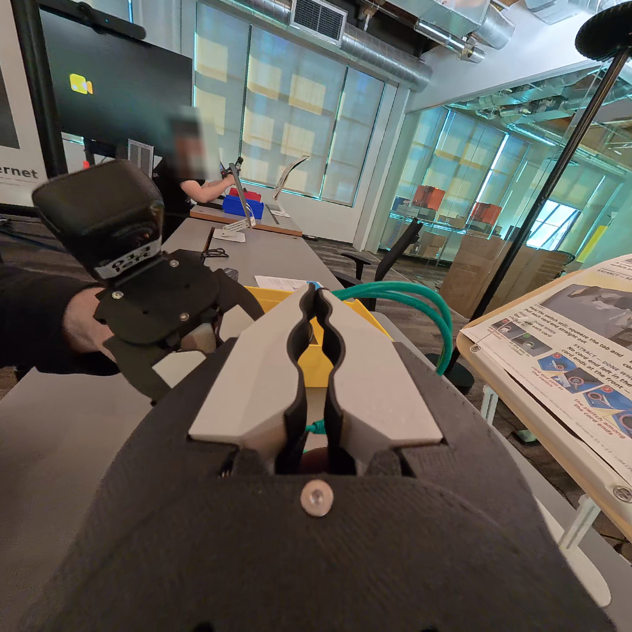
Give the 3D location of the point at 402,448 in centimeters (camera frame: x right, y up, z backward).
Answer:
(2.0, -3.1, -6.2)

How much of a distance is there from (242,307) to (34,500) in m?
0.292

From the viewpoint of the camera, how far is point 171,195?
201.5 centimetres

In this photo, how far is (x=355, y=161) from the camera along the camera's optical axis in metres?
4.959

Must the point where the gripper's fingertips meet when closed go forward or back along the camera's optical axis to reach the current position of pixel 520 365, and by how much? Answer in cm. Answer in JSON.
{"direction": "forward", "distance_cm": 17.2}

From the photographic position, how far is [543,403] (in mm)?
274

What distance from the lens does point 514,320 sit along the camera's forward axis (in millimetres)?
386

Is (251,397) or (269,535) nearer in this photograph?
(269,535)

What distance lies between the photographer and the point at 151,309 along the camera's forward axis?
17.2 centimetres

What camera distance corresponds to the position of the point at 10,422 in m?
0.313

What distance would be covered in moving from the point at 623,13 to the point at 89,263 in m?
2.000

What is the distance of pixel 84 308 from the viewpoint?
0.683 ft

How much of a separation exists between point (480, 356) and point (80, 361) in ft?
1.425

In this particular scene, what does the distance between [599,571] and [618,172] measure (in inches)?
242.82

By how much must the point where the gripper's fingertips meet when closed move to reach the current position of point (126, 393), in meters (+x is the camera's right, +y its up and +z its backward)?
(-0.275, -0.128, -0.233)

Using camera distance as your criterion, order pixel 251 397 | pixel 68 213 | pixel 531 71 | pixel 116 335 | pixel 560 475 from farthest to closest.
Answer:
pixel 531 71 → pixel 560 475 → pixel 116 335 → pixel 68 213 → pixel 251 397

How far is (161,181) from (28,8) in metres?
1.948

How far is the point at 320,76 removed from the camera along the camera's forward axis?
4230 millimetres

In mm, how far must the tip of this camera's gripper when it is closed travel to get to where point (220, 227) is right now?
1698

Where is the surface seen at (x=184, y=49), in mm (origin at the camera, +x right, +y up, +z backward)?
(-1824, 3691, -3677)

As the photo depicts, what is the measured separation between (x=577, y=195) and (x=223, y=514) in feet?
21.573

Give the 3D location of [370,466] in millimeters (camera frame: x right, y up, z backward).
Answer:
(12, -33, -58)

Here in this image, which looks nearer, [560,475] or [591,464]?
[591,464]

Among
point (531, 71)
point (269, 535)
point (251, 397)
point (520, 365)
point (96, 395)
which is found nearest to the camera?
point (269, 535)

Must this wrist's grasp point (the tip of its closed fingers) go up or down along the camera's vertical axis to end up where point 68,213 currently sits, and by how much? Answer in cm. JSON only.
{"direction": "up", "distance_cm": 2.5}

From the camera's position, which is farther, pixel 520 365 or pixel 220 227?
pixel 220 227

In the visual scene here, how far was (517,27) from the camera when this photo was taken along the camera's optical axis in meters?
2.750
